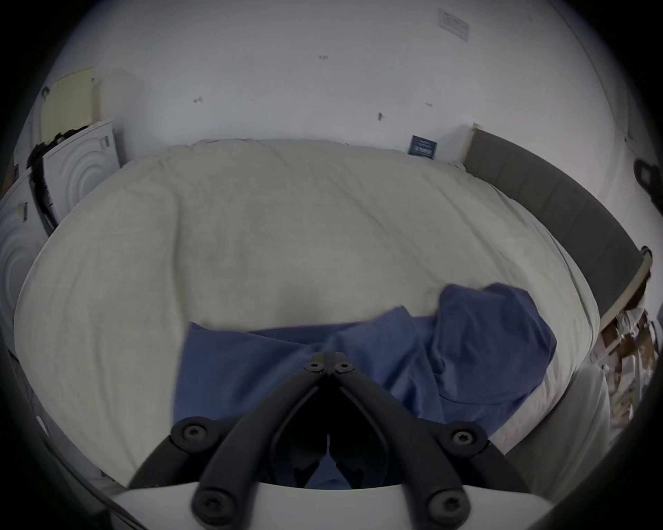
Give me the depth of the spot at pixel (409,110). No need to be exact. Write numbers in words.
seventy-nine centimetres
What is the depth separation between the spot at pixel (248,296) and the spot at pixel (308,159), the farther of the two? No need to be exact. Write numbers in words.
thirty-five centimetres
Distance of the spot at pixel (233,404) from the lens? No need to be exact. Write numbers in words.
eleven centimetres
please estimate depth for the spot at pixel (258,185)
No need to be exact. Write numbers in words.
thirty-seven centimetres
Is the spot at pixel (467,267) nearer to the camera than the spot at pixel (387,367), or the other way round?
the spot at pixel (387,367)
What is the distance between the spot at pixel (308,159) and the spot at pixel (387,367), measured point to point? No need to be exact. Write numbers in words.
fifty-eight centimetres
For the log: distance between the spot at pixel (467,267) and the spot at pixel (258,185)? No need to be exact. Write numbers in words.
forty-three centimetres
